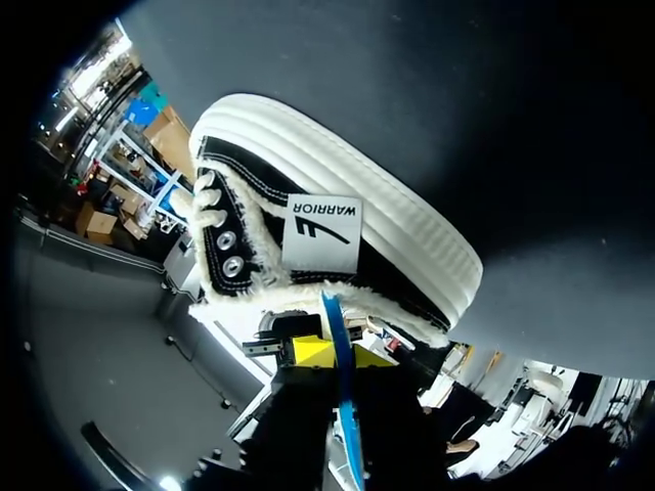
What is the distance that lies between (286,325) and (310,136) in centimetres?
19.4

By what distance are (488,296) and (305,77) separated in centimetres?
15.7

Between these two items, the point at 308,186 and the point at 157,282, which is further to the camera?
the point at 157,282

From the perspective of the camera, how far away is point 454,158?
6.0 centimetres

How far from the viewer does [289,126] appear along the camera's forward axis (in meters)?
0.097

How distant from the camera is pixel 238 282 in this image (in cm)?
10.5

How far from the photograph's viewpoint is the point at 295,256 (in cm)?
10.4

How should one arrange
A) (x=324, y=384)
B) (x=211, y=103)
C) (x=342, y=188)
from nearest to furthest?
(x=324, y=384), (x=342, y=188), (x=211, y=103)

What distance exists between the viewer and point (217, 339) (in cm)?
291.0

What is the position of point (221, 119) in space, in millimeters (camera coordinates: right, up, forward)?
(-79, 94, 103)

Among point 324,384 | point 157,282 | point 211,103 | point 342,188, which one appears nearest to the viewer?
point 324,384

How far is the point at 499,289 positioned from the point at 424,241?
0.057 m

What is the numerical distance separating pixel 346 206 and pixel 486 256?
7.5cm

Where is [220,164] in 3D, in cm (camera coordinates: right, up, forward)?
(-7.5, 6.1, 10.9)

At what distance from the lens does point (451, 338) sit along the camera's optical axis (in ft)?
0.925

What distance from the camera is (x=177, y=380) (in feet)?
7.298

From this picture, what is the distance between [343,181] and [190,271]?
386.6 cm

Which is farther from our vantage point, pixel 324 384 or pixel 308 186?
pixel 308 186

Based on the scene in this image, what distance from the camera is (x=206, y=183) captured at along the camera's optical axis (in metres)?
0.117

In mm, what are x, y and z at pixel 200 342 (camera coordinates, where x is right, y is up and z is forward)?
(-2328, -1341, 2809)

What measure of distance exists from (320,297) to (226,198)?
0.082 m

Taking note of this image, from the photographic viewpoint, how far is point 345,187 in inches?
3.99

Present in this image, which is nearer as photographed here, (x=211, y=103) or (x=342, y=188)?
(x=342, y=188)
